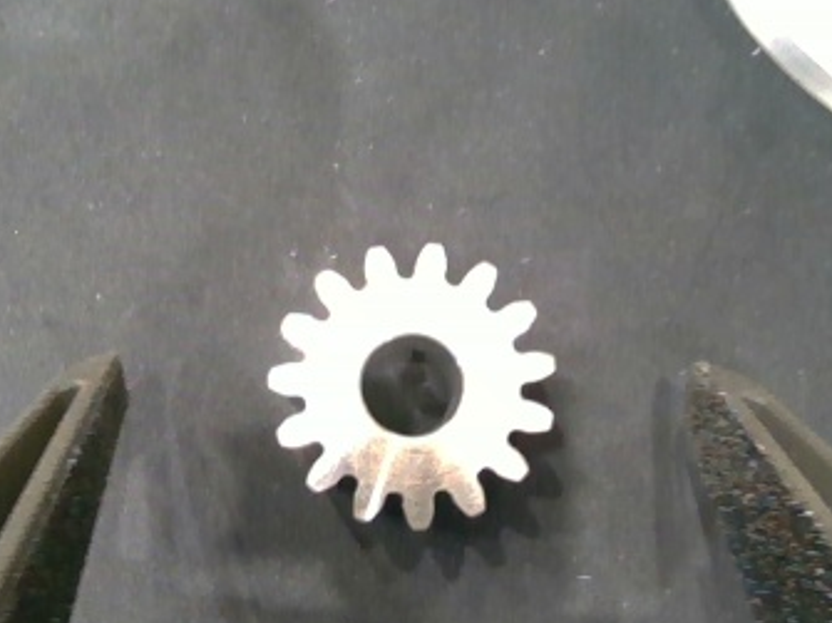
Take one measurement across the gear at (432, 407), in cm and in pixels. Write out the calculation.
Real size ≈ 3.8 cm
Endpoints: (315, 290), (500, 474)
Apparent size = sqrt((500 - 315)^2 + (474 - 290)^2) = 261 px
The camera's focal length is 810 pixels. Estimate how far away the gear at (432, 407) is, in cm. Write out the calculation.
Distance = focal length * real size / apparent size = 810 * 3.8 / 261 = 11.8 cm
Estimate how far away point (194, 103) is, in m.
0.145
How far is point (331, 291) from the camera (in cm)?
11.9
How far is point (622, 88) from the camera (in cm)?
14.3
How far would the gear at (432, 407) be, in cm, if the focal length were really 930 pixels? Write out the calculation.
Distance = focal length * real size / apparent size = 930 * 3.8 / 261 = 13.5 cm
